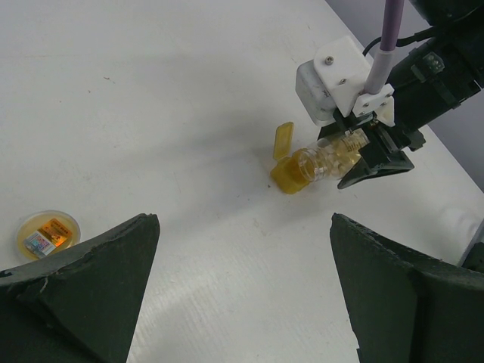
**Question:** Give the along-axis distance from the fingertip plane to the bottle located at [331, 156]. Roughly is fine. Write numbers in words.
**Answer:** one hundred fifty-two millimetres

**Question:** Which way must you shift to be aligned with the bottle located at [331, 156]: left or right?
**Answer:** right

